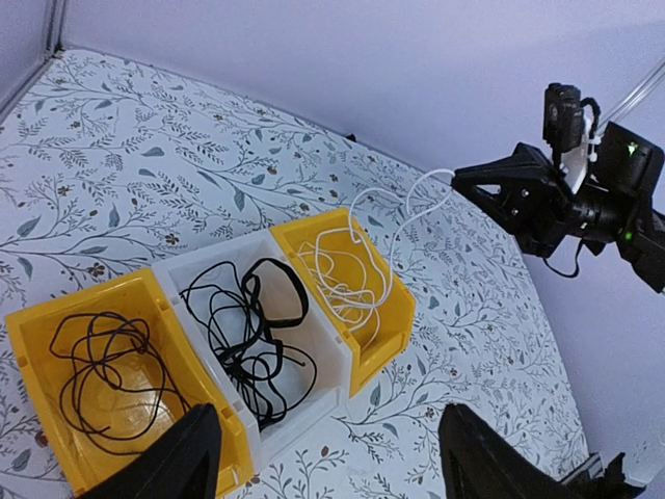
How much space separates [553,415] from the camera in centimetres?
55.1

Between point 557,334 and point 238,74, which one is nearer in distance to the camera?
point 238,74

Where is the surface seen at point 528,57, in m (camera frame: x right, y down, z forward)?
(0.415, -0.389, 0.588)

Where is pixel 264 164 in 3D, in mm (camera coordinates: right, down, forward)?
(-95, -117, 507)

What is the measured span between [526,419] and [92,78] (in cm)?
89.9

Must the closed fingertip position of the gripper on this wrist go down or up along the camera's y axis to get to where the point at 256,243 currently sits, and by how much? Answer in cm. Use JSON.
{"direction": "up", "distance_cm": 5.3}

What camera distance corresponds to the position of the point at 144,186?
373mm

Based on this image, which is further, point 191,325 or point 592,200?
point 592,200

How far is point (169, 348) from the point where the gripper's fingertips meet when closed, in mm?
183

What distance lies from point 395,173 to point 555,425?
24.29 inches

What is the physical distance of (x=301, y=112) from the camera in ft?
2.190

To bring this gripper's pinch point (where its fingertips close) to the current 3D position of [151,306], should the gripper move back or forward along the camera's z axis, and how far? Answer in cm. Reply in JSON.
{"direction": "forward", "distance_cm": 14.2}

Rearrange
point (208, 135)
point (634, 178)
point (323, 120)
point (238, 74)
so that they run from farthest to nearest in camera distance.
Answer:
point (323, 120) > point (238, 74) > point (208, 135) > point (634, 178)

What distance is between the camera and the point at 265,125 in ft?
1.861

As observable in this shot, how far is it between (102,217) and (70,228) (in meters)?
0.038

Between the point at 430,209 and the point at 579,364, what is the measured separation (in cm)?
55.0

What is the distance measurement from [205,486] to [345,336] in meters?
0.231

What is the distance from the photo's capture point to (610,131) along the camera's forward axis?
259 mm

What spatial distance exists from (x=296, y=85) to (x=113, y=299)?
52.4 cm

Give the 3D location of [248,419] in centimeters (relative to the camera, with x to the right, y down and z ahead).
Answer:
(-5.5, 12.1, 22.0)

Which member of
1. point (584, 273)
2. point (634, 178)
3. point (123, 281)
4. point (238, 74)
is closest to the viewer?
point (123, 281)

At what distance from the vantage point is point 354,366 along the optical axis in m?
0.310

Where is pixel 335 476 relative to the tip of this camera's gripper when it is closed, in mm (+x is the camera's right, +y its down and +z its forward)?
(6, 177, 205)

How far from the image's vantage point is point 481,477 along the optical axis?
6.8 centimetres

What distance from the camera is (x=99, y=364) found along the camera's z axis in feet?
0.788

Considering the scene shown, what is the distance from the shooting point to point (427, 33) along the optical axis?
54.8 cm

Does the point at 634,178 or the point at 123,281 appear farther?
the point at 634,178
